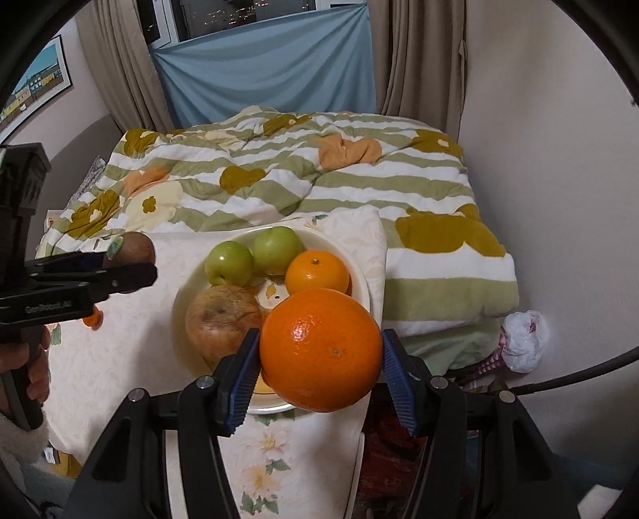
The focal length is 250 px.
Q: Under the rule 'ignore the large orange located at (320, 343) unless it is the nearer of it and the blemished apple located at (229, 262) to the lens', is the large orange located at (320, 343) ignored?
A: no
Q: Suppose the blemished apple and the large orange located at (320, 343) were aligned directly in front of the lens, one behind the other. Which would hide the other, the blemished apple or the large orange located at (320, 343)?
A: the large orange
